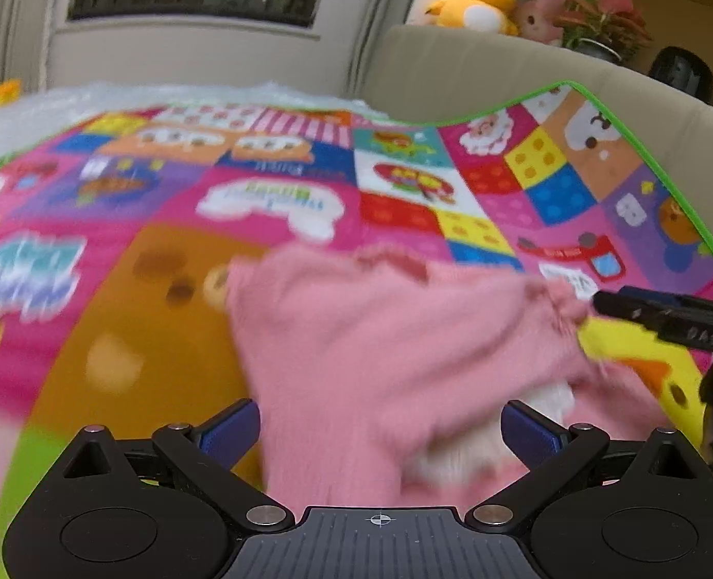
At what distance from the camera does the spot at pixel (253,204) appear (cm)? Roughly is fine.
36 centimeters

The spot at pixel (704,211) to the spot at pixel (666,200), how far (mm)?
60 millimeters

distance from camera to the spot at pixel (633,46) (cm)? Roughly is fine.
57 centimeters

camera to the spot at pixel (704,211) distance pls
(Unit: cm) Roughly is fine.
34 centimeters

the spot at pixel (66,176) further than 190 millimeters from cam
Yes

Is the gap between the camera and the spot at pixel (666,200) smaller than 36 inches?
Yes

